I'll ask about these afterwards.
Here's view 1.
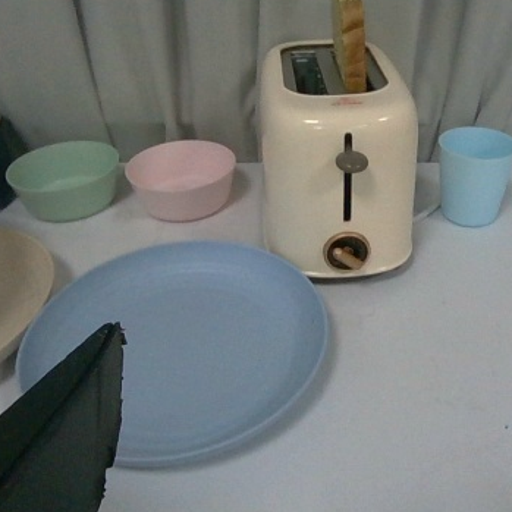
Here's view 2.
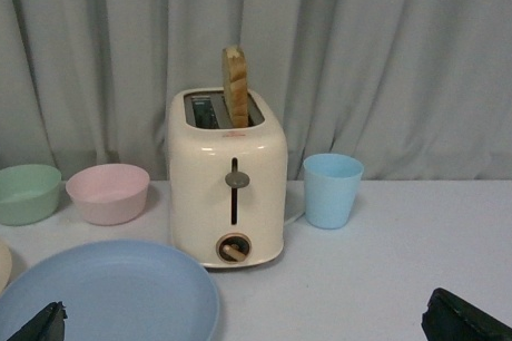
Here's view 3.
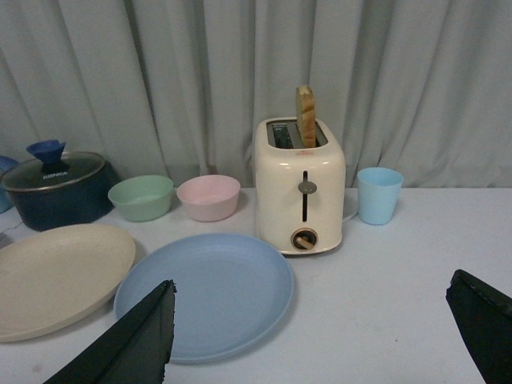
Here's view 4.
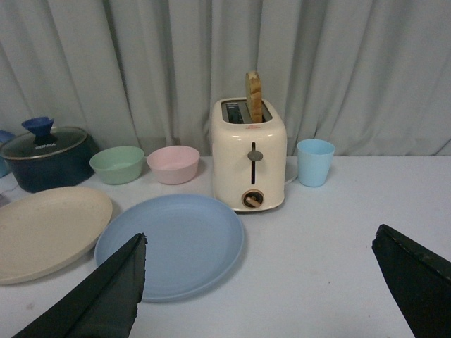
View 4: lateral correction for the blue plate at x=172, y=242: 3.8 inches left.
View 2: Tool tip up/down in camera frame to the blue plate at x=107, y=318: Down.
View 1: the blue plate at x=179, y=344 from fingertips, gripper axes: 3.7 inches left / 10.1 inches down / 10.2 inches forward.
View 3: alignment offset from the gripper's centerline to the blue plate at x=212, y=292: 3.4 inches left / 10.1 inches down.
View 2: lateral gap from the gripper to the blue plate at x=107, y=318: 3.7 inches left.
